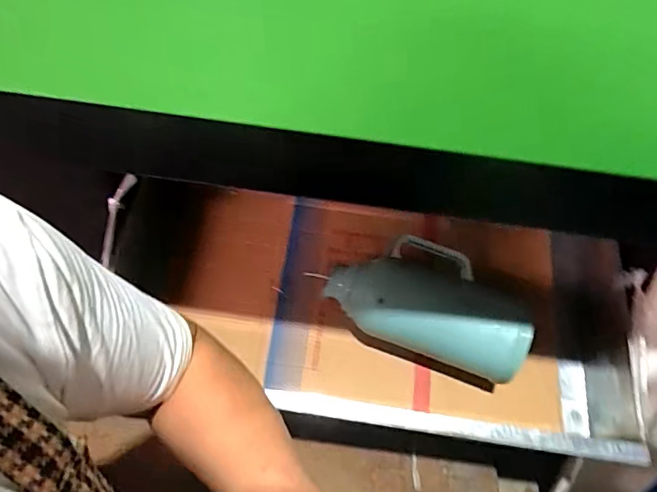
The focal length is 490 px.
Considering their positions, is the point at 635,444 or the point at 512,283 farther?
the point at 512,283

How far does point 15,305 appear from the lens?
0.235 m

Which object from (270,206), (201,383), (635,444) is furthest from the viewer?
(270,206)

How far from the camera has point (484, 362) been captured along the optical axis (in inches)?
32.66

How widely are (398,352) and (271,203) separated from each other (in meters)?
0.398

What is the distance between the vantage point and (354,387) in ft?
3.011

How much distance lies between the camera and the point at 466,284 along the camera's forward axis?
2.892ft

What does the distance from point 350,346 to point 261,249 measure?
29.4 cm

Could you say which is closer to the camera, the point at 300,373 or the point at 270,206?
the point at 300,373

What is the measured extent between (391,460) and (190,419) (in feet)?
2.264

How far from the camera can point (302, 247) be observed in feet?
3.456

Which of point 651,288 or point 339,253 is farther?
point 339,253

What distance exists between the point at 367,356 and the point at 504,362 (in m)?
0.248

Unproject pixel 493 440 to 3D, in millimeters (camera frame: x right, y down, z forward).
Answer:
(249, 293, 734)

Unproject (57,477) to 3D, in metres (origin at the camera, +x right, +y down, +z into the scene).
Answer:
(-0.126, 0.108, 0.230)

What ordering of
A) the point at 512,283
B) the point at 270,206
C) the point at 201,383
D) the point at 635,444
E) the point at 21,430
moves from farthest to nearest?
the point at 270,206
the point at 512,283
the point at 635,444
the point at 201,383
the point at 21,430

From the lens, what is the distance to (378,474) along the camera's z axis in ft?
3.096

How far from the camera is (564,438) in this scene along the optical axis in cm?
74.1

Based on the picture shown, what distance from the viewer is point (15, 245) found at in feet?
0.792

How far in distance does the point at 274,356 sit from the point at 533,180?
612mm

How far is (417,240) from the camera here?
91.0 cm

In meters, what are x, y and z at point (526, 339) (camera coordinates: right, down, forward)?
(0.327, 0.154, 0.803)

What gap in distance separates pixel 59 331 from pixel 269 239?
2.640ft
